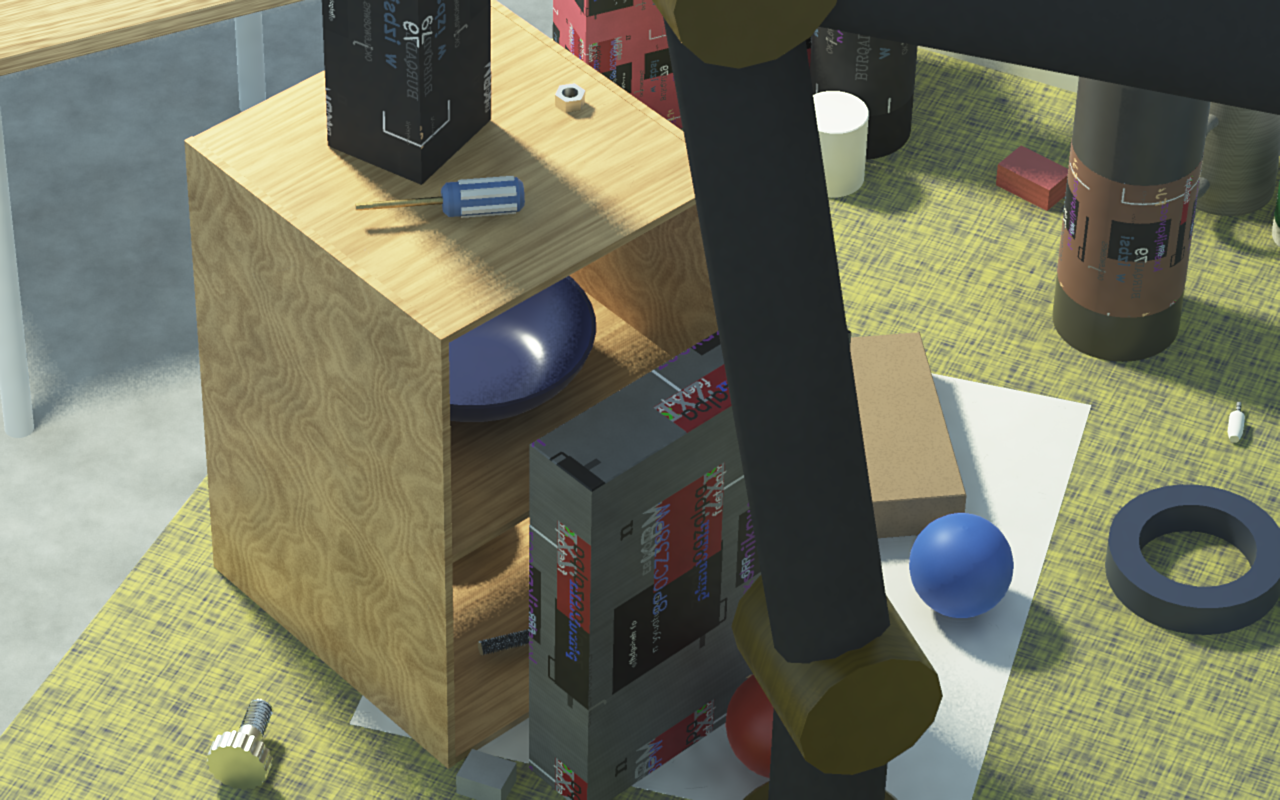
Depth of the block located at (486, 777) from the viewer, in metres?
2.55 m.
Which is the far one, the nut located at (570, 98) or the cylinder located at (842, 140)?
The cylinder.
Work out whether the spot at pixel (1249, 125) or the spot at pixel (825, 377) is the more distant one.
The spot at pixel (1249, 125).
